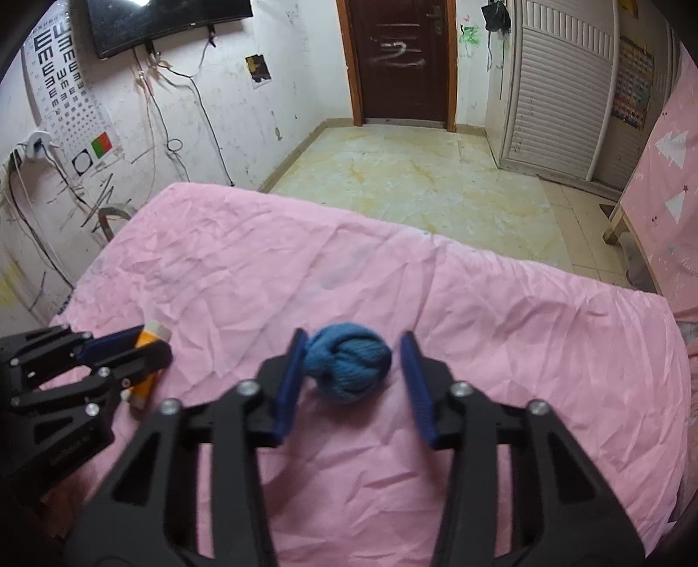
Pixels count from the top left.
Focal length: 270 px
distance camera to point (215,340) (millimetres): 136
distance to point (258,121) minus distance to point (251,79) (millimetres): 184
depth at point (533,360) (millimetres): 106
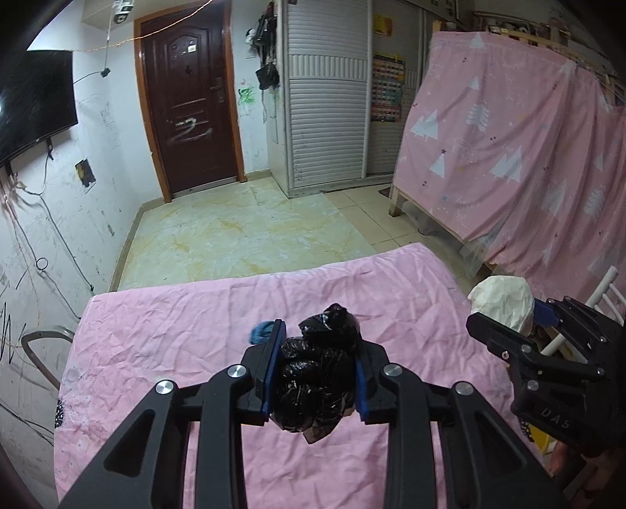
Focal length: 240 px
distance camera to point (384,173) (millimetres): 2237
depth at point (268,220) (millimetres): 1774
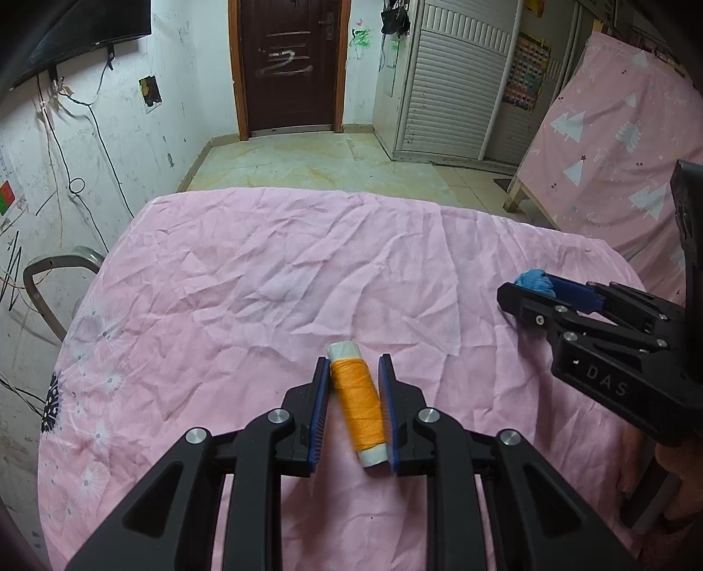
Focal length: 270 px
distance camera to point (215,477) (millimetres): 62
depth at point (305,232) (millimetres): 177
